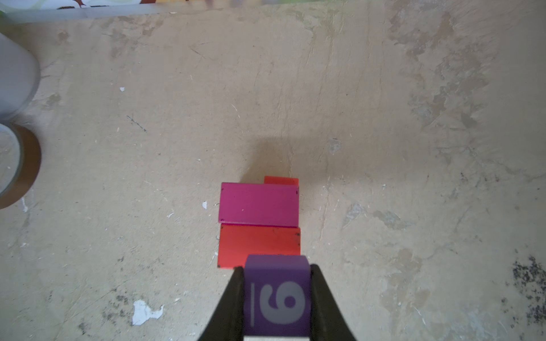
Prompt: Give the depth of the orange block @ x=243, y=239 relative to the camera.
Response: The orange block @ x=243, y=239 sits about 0.140 m away.

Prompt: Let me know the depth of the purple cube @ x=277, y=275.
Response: Approximately 0.074 m.

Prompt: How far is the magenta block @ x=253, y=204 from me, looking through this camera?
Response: 0.143 m.

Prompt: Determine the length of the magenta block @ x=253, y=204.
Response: I make the magenta block @ x=253, y=204 about 0.059 m.

